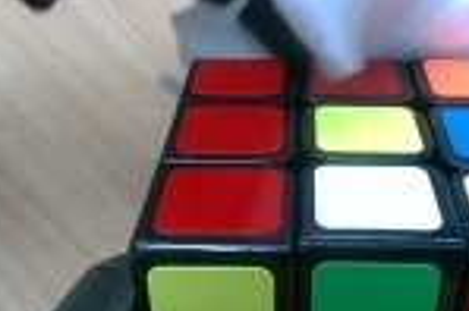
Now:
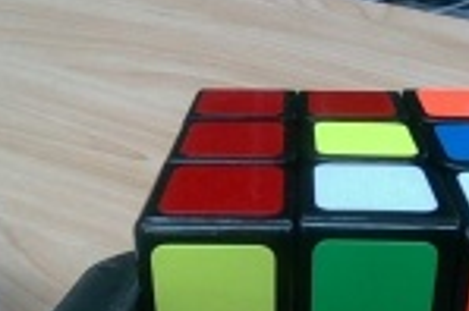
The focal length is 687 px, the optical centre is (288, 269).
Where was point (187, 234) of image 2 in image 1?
moved
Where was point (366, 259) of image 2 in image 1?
moved
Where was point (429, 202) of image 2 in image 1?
moved
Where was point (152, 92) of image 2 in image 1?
out of view
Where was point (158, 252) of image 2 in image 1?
moved
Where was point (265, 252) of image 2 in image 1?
moved
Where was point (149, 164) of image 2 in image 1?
out of view
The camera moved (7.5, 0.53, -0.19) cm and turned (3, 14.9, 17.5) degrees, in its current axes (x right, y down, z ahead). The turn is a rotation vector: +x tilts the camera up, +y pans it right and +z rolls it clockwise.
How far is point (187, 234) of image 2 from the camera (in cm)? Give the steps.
Same point in image 1: it moved, so can't triangulate
Depth ≈ 7.7 cm
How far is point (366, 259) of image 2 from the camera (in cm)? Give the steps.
Same point in image 1: it moved, so can't triangulate
Depth ≈ 7.7 cm
